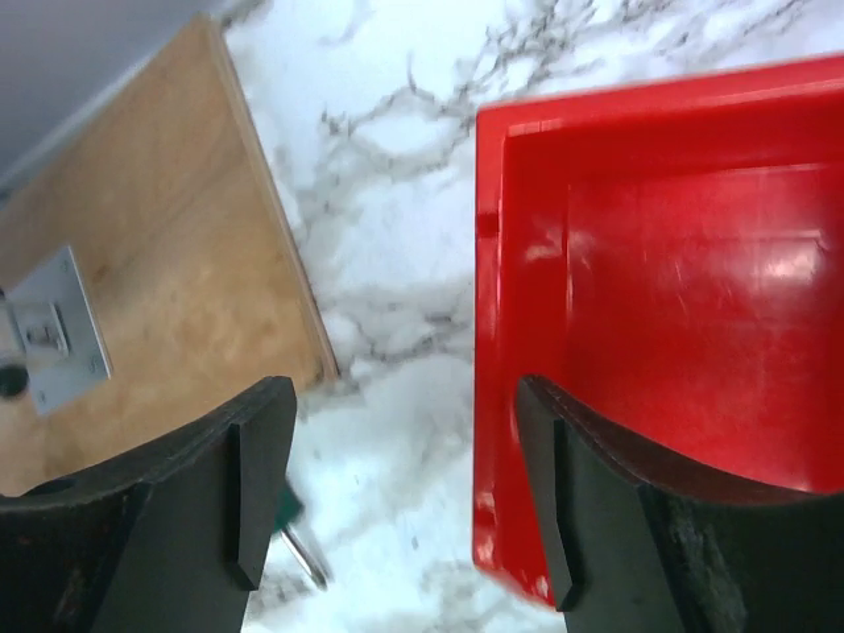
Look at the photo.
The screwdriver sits 29.4 cm from the camera.
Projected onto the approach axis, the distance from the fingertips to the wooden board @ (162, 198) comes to 17.7 cm.
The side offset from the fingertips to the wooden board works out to 15.2 cm left.
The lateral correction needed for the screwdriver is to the left.
